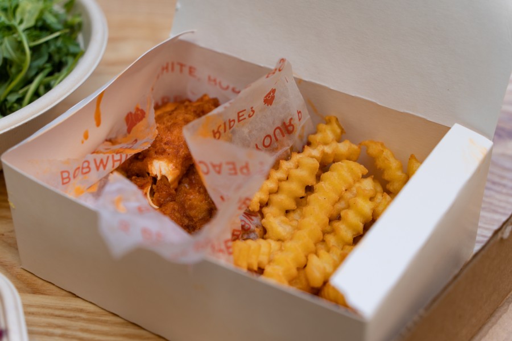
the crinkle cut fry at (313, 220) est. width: 1.1 centimetres
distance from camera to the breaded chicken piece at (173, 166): 48.9 centimetres
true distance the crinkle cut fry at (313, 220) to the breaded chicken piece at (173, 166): 8.8 centimetres
